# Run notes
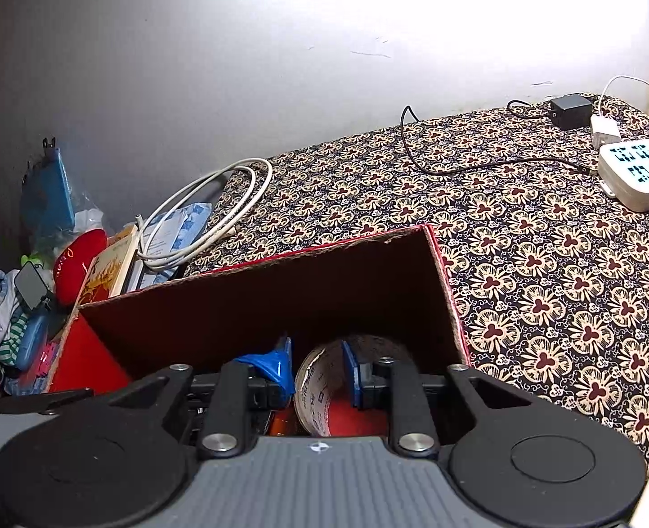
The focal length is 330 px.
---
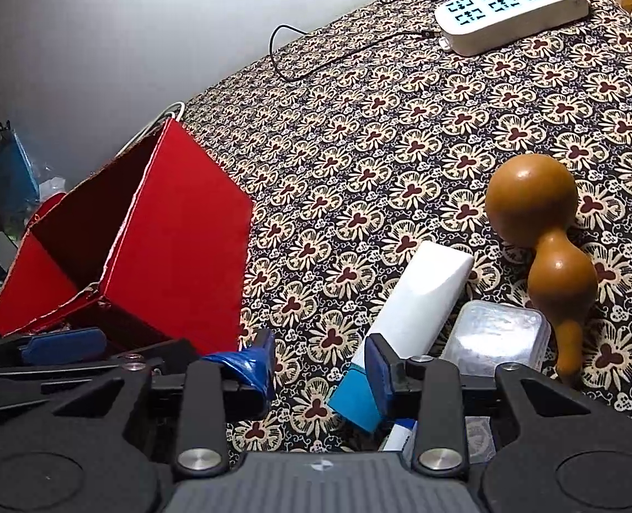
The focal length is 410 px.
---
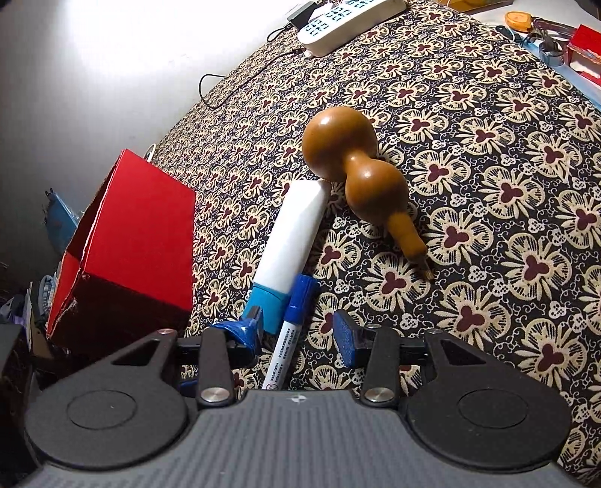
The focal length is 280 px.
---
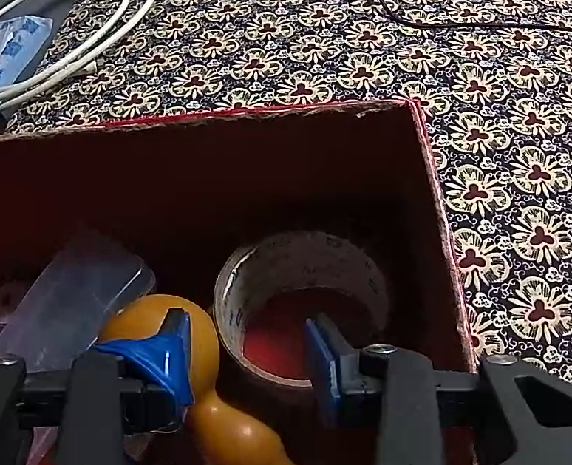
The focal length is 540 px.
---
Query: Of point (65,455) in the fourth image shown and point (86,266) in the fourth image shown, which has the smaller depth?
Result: point (65,455) in the fourth image shown
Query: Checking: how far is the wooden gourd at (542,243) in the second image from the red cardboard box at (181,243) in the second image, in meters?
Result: 0.244
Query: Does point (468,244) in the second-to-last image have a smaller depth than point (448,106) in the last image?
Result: yes
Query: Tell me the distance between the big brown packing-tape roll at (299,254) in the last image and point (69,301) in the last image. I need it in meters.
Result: 0.117
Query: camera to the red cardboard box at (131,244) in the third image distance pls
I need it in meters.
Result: 0.248
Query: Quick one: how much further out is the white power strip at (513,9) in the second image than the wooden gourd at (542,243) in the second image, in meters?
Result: 0.124
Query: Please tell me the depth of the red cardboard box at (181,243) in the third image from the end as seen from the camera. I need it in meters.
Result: 0.298
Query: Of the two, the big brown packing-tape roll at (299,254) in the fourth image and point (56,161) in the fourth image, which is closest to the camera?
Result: point (56,161) in the fourth image
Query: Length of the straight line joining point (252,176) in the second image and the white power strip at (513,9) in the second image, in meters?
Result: 0.331
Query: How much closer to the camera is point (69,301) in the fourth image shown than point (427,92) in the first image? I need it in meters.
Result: 0.206
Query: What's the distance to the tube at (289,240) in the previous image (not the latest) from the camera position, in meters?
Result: 0.203
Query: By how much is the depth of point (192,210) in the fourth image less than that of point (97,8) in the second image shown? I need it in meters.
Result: 0.319
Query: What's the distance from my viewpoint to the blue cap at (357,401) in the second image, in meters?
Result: 0.218
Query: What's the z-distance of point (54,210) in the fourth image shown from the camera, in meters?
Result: 0.260
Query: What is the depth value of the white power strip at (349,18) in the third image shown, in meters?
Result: 0.280
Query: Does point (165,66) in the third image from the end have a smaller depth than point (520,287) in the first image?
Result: no
